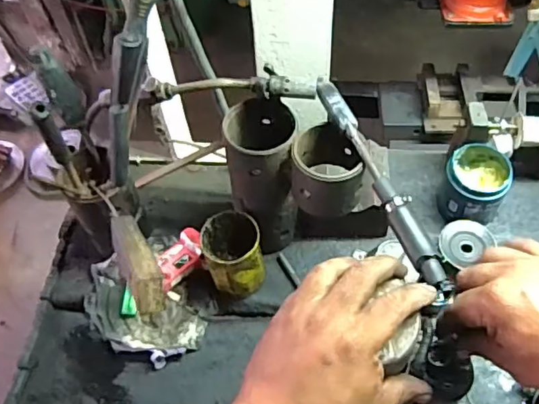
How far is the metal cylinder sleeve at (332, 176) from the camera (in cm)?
65.7
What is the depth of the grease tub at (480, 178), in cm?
80.8
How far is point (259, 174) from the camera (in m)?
0.678
